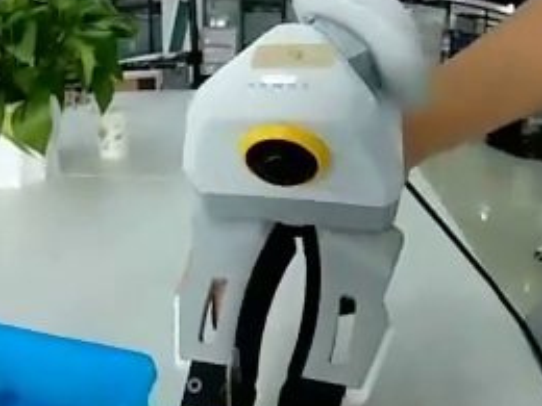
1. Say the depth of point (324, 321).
Around 15.3 cm
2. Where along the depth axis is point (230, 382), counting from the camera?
Around 14.9 cm
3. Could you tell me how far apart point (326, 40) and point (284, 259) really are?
Around 9.2 cm
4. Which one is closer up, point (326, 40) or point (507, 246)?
Point (326, 40)
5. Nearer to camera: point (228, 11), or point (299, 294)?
Point (299, 294)
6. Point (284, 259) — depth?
Around 18.6 cm
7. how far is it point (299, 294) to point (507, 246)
Around 243.3 cm
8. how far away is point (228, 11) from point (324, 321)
Around 584.1 cm
